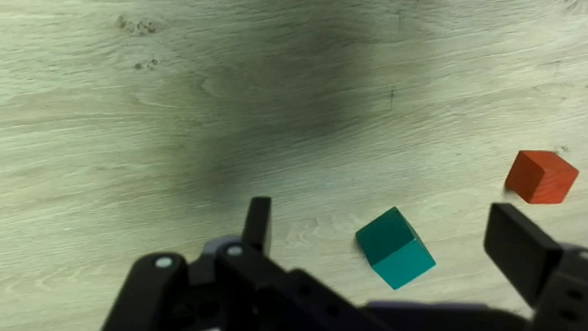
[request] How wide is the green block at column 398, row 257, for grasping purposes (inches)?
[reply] I'd estimate 2.1 inches.
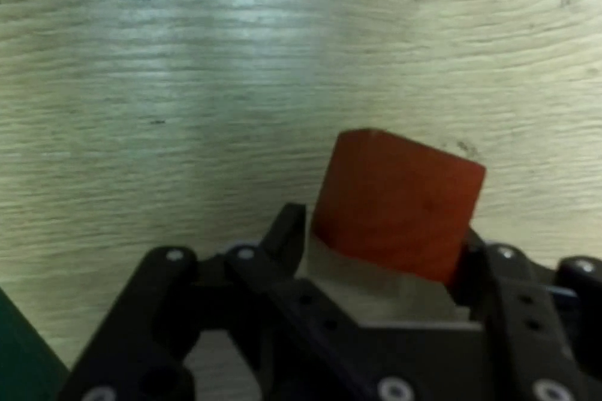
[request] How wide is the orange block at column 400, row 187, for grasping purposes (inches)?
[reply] I'd estimate 1.9 inches.
